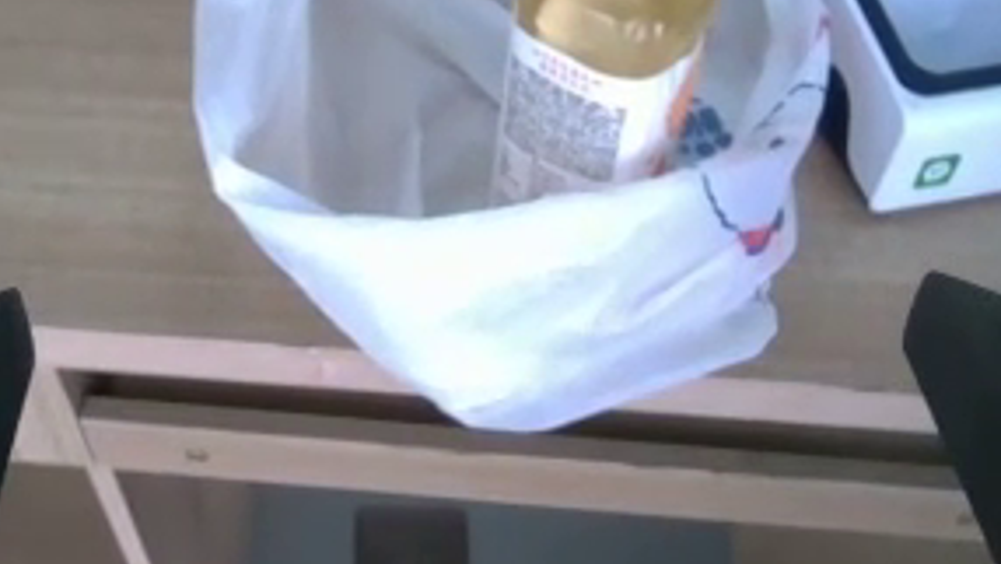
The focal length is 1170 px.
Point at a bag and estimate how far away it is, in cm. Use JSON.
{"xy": [554, 303], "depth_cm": 35.9}
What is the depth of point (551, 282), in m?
0.356
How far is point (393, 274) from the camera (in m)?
0.350
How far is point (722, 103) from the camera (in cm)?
49.0
